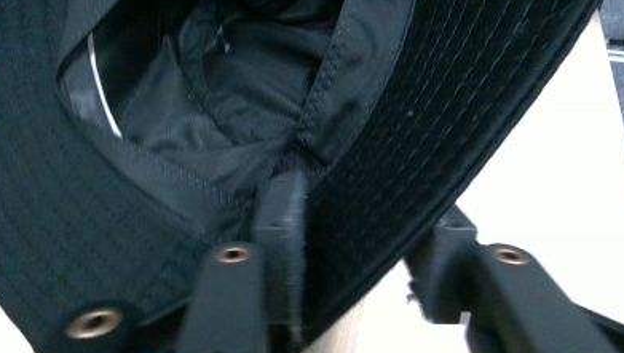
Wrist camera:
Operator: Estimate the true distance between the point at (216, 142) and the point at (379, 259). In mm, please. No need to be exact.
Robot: 150
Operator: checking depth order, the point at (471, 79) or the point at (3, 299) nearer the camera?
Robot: point at (471, 79)
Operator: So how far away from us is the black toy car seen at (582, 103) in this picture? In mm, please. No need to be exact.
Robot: Not in view
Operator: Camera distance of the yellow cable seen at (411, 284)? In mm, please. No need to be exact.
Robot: Not found
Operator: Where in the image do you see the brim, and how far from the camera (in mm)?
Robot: (428, 106), 93 mm
